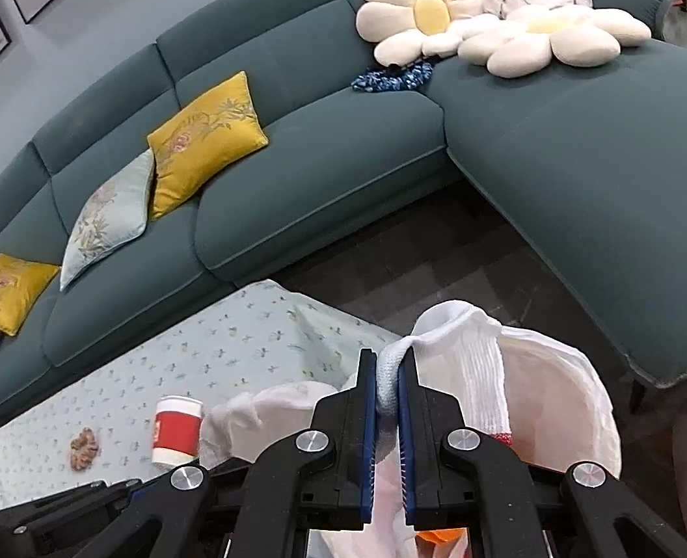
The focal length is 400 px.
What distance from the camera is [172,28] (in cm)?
122.1

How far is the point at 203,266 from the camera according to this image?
1.000m

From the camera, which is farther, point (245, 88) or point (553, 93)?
point (245, 88)

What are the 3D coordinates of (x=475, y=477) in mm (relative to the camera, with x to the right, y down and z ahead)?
(25, 39, 69)

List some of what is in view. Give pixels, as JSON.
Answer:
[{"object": "white sock-like cloth", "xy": [477, 359]}]

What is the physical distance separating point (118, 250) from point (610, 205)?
1232 mm

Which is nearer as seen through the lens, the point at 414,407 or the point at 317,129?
the point at 414,407

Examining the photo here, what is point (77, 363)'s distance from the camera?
3.522 ft

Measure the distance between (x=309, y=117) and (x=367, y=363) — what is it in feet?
3.616

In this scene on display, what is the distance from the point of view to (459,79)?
91.3 cm

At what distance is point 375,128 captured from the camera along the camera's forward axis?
93.2 cm

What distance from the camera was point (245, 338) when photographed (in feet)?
1.763

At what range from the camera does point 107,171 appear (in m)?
1.352

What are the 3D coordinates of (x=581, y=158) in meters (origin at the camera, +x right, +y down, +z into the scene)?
(0.368, -0.188, 0.532)

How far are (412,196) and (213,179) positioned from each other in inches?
22.59

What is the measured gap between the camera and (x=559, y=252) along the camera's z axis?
54.0 centimetres

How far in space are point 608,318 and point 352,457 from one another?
50.5 centimetres

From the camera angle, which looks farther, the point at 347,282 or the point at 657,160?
the point at 347,282
